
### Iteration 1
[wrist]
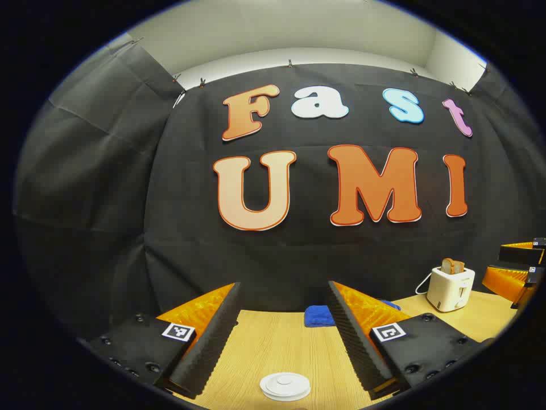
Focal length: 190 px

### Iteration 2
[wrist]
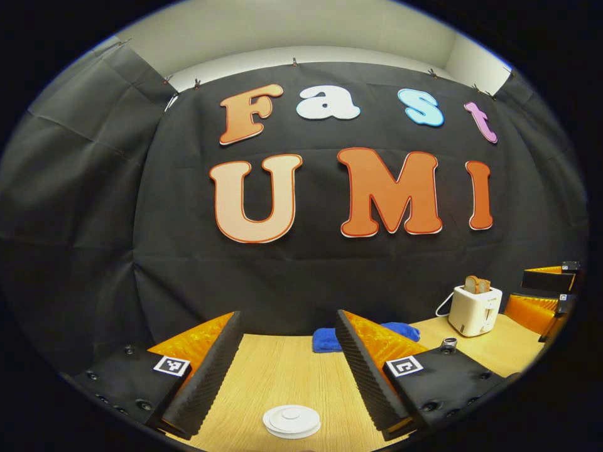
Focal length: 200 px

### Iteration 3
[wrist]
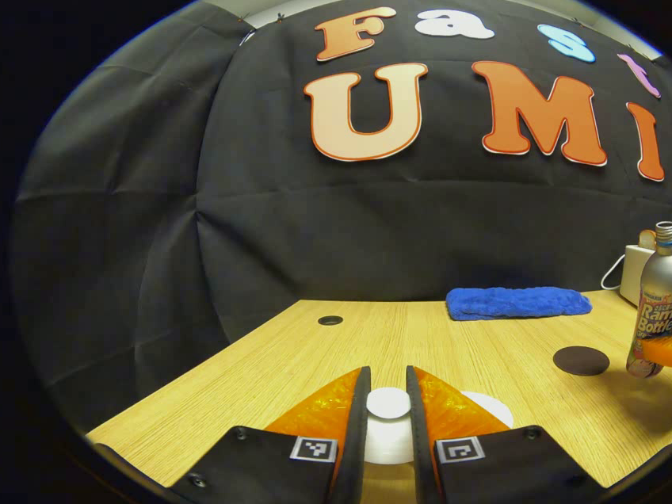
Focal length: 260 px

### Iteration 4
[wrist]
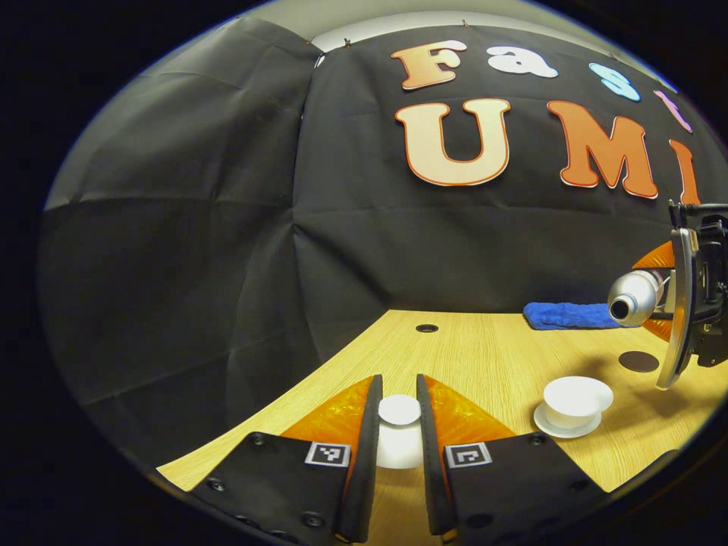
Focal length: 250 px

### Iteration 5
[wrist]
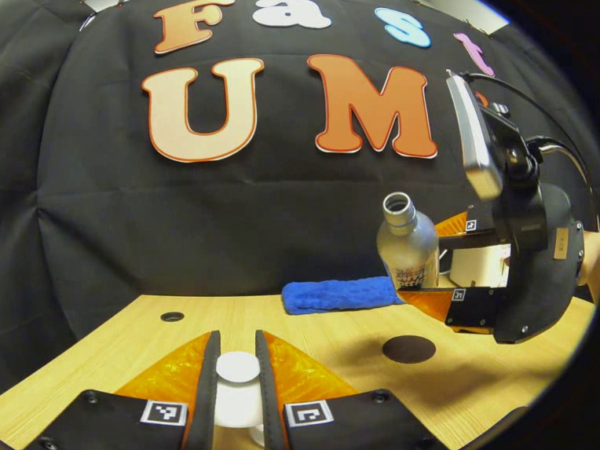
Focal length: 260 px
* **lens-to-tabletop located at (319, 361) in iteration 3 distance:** 0.37 m
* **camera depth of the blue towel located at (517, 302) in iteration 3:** 0.43 m
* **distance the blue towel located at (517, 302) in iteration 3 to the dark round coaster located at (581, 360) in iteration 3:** 0.24 m
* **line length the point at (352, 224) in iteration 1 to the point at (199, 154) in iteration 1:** 0.67 m
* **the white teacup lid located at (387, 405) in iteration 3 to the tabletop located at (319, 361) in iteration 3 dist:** 0.31 m
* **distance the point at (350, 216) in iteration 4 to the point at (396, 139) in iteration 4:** 0.29 m
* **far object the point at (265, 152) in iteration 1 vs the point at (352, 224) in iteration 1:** the point at (265, 152) in iteration 1
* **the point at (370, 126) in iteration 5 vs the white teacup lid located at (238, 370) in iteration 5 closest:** the white teacup lid located at (238, 370) in iteration 5
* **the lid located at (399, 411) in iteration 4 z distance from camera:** 0.10 m
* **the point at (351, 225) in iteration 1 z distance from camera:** 0.55 m
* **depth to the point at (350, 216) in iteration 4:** 0.67 m
